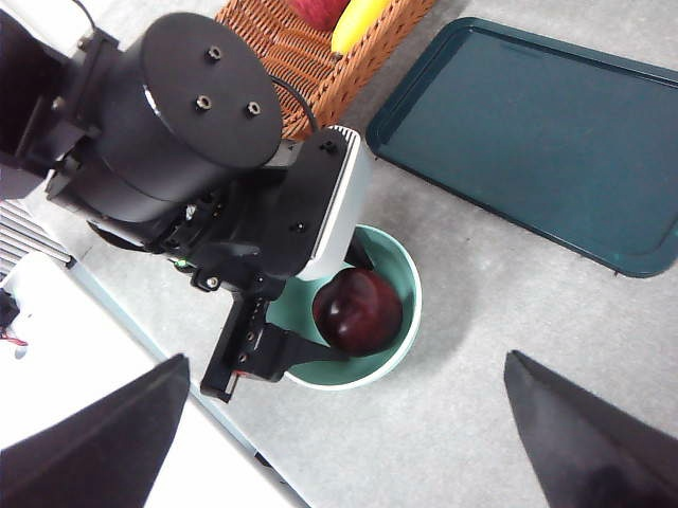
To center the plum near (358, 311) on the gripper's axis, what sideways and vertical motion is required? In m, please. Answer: Move 0.007 m right and 0.079 m down.
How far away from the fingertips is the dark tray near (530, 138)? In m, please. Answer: 0.325 m from the fingertips.
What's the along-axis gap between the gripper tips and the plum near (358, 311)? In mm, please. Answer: That'd be 177 mm.
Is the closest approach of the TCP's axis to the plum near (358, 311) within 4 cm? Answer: no
